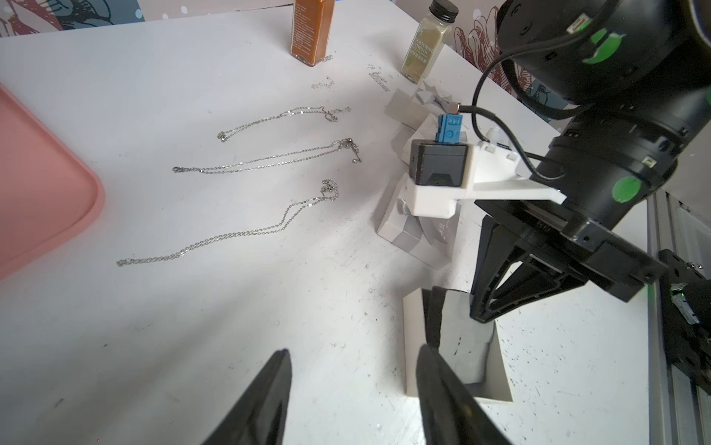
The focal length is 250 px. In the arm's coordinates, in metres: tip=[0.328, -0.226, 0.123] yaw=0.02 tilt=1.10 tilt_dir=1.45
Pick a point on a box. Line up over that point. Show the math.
Box: pixel (438, 323)
Spot straight below the gripper: (312, 380)
Gap right in the picture ≈ 0.091 m
Gap up in the picture ≈ 0.036 m
Picture right, in the arm's axes = (cos(yaw), sin(yaw)) = (cos(0.02), sin(0.02)) = (1.000, 0.020)
Picture up, in the arm's axes = (-sin(yaw), cos(yaw)) = (-0.020, 1.000)
Move = gap right × picture right + gap up × picture up = 0.091 × (1.000, 0.020) + 0.036 × (-0.020, 1.000) = (0.090, 0.038) m
Target = tip + move = (0.328, -0.226) + (0.090, 0.038) = (0.418, -0.188) m
Distance to move = √(0.090² + 0.038²) = 0.098 m
Lined up before moving (within 0.02 m)? 0.098 ≥ 0.02, so no
